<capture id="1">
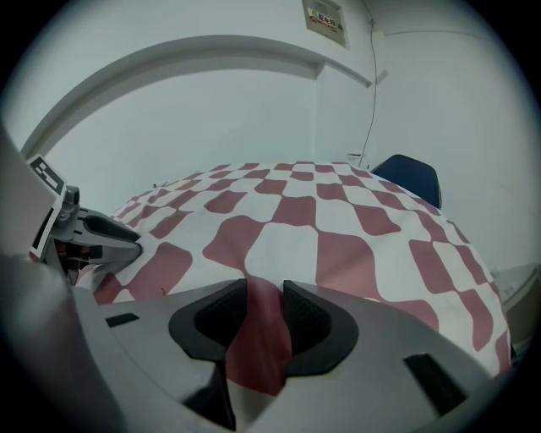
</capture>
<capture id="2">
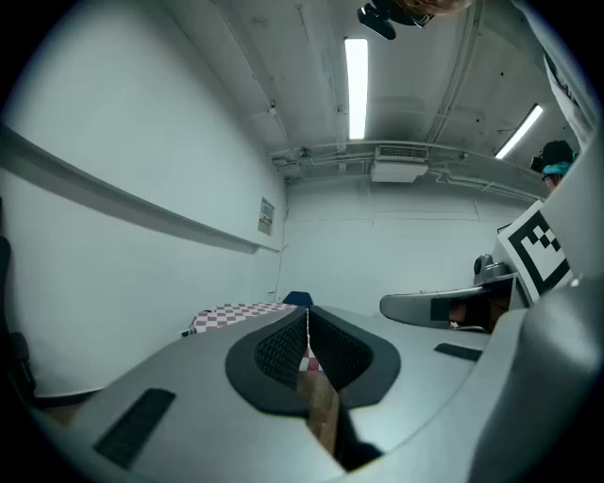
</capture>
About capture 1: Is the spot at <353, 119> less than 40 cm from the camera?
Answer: no
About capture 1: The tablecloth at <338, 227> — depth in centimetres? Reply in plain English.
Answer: That's 16.3 cm.
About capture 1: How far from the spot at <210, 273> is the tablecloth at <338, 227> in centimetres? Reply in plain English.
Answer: I'd say 16.7 cm.
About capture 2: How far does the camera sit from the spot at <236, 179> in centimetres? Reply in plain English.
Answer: 147.2 cm from the camera.
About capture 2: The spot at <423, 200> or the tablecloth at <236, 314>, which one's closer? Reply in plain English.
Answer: The tablecloth at <236, 314>, it seems.
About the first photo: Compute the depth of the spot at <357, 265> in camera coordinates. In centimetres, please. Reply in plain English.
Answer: I'd say 11.4 cm.
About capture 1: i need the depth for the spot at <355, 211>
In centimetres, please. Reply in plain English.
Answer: The camera is 19.1 cm from the spot at <355, 211>.
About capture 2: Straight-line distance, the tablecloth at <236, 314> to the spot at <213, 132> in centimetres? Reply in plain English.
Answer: Around 165.3 cm, point to point.
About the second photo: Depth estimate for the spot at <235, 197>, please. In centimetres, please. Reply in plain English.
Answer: Depth: 148.1 cm.
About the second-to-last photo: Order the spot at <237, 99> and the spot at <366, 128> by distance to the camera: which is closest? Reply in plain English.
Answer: It's the spot at <237, 99>.
